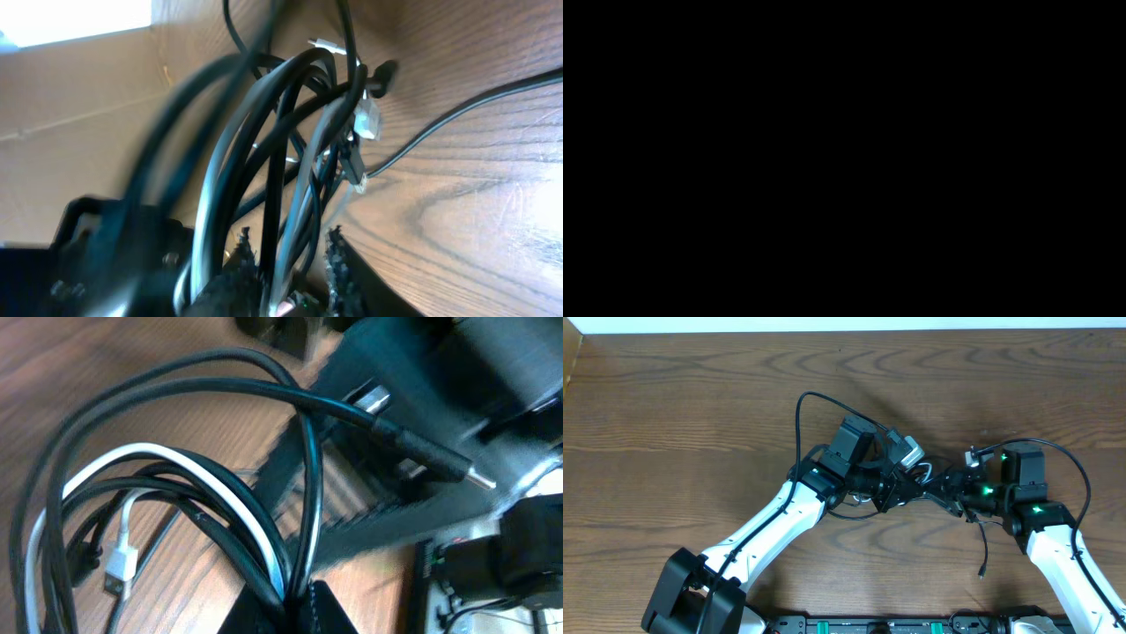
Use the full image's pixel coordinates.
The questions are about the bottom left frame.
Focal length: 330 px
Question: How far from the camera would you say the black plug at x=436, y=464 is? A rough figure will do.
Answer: 9 cm

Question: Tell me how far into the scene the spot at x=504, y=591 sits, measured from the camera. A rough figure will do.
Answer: 30 cm

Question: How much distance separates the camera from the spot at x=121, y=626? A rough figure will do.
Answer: 21 cm

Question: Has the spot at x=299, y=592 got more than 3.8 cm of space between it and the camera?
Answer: yes

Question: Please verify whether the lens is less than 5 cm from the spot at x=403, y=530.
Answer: no

